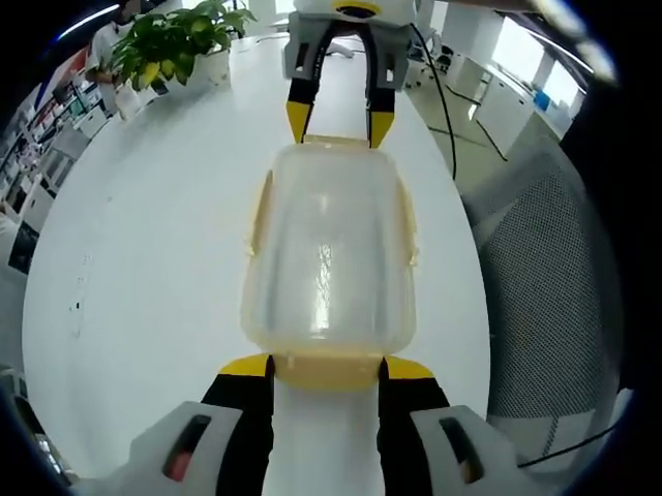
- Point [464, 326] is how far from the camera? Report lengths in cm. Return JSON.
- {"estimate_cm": 19.4}
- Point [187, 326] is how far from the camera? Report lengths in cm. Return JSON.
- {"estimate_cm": 18.1}
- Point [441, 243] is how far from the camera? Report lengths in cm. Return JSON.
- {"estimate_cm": 23.2}
